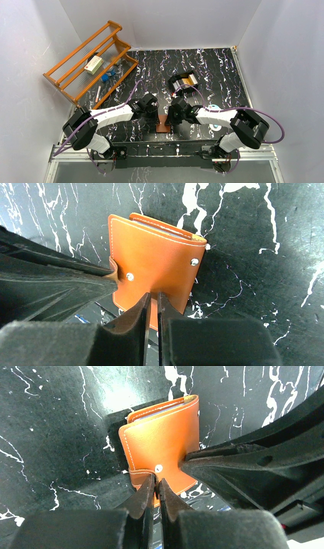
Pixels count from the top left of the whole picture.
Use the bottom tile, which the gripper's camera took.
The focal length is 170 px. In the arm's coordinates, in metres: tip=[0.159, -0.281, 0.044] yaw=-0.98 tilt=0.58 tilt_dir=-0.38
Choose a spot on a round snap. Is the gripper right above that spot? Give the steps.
Round snap: pixel (158, 468)
Where the gripper would land: (151, 472)
Error right in the image: about 0.007 m
Error up in the image: about 0.002 m
Image right, in the arm's axes = (cos(yaw), sin(yaw)) = (cos(-0.98), sin(-0.98)) = (0.557, -0.830)
Image up, in the arm's axes = (-sin(yaw), cos(yaw)) = (0.830, 0.557)
Move = error right * image right + error up * image up = 0.007 * (0.557, -0.830) + 0.002 * (0.830, 0.557) = (0.006, -0.005) m
Goal = tip + move = (0.159, -0.281) + (0.006, -0.005) = (0.165, -0.286) m
Length of the move = sqrt(0.006^2 + (-0.005)^2) = 0.008 m
Lined up (within 0.02 m)? 0.008 < 0.02, so yes
